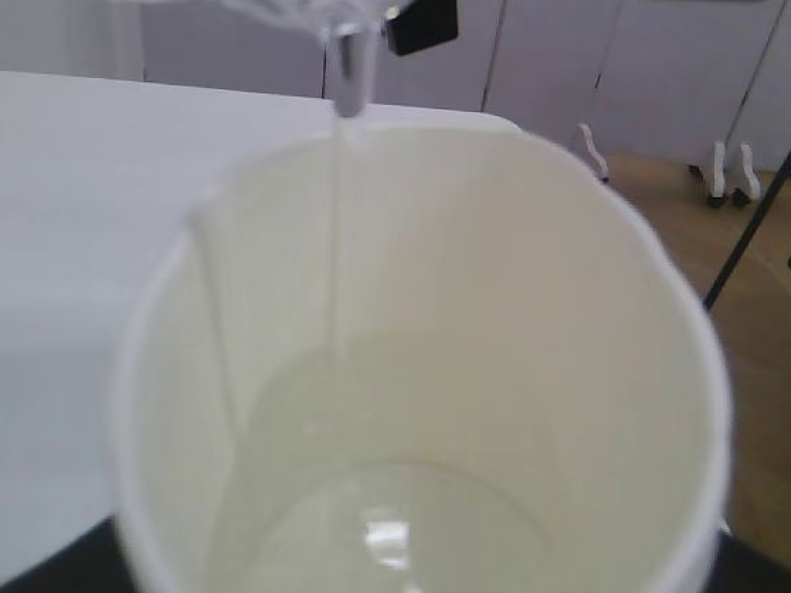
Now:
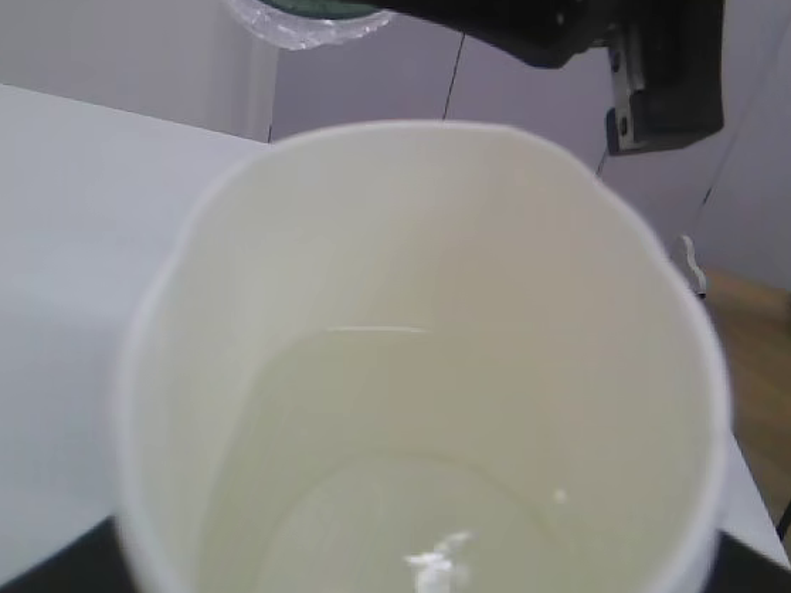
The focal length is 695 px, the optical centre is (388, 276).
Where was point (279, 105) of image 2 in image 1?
[151, 45]
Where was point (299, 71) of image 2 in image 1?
[165, 5]
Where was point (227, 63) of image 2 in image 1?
[80, 4]
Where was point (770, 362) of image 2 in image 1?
[674, 232]
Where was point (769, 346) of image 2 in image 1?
[671, 218]
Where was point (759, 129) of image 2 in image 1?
[638, 6]
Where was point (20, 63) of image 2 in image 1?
out of view
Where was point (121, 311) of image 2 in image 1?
out of view
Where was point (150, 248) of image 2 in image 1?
out of view
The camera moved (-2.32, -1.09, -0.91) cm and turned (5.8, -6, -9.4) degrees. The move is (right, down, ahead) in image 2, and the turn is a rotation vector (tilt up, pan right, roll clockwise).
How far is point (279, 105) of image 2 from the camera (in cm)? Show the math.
In image 1: (151, 45)
Lens distortion: small
Without the rotation = (151, 45) rotated by (-5.8, 6, 9.4) degrees = (268, 98)
Shift in x = 268 - 279 = -11 px
Pixels from centre = 268 - 388 = -120 px
Depth = (focal length * move right - pixels from centre * move ahead) / shift = (695 * (-2.32) - (-120) * (-0.91)) / (-11) = (-1612.4 - 109.2) / (-11) = -1721.6 / (-11) = 156.5 cm
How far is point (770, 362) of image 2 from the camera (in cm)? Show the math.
In image 1: (674, 232)
Lens distortion: small
Without the rotation = (674, 232) rotated by (-5.8, 6, 9.4) degrees = (761, 358)
Shift in x = 761 - 770 = -9 px, too small to triangulate
Depth ~ 181.8 cm
